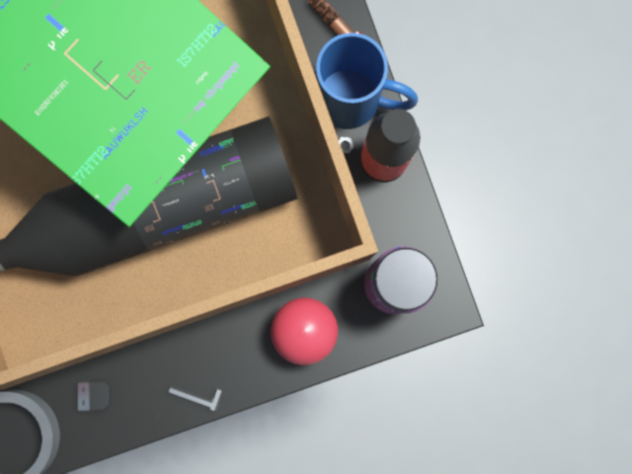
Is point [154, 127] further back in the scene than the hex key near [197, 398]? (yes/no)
no
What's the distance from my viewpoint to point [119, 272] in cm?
86.9
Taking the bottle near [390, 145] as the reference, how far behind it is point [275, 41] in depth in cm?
14.7
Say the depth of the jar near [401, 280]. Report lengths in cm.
75.1
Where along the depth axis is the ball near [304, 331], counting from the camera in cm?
80.0
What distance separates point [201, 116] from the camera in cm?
74.0
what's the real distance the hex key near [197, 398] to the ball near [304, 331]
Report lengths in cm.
14.3
